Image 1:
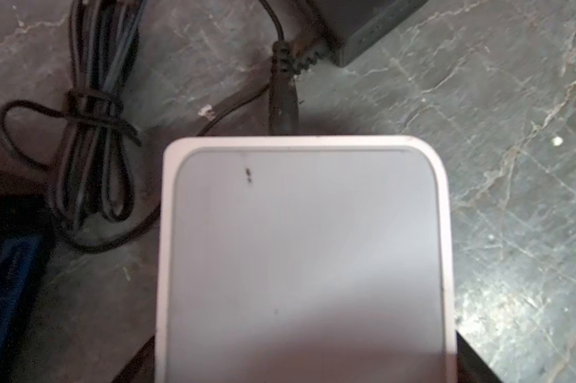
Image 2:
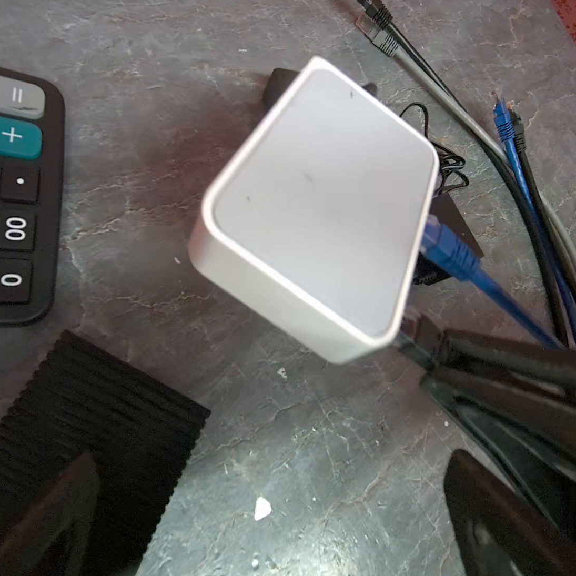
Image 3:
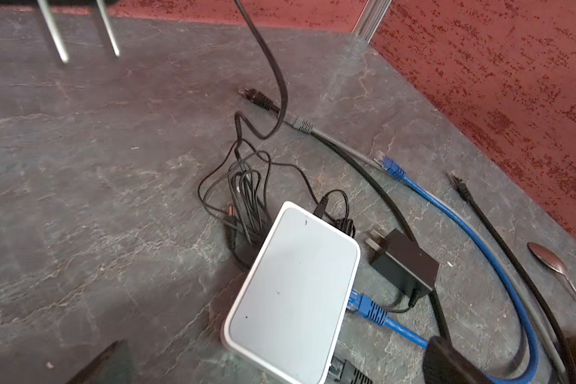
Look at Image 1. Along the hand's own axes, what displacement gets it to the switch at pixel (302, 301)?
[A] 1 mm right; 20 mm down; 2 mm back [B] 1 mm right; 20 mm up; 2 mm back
[B]
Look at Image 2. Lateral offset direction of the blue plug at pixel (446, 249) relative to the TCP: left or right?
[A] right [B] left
[A]
